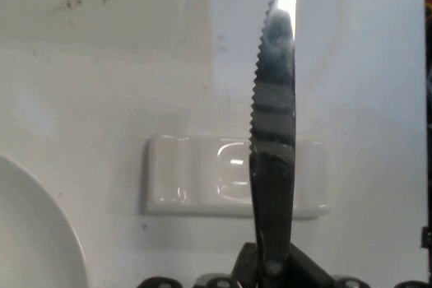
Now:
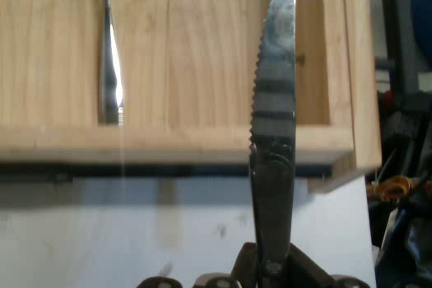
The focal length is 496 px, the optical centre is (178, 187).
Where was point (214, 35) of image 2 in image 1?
out of view
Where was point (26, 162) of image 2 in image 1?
out of view
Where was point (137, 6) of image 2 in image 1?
out of view
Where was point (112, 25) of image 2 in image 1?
out of view
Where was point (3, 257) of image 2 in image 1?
out of view
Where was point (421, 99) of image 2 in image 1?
out of view
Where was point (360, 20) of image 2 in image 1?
out of view
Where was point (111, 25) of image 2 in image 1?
out of view
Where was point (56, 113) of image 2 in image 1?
out of view
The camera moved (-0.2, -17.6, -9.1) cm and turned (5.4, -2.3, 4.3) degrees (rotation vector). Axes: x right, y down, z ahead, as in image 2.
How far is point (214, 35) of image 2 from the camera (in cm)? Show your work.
Match in image 1: out of view, so can't triangulate
Estimated depth ≈ 42.6 cm
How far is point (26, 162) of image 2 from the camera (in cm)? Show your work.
Match in image 1: out of view, so can't triangulate
Estimated depth ≈ 33.4 cm
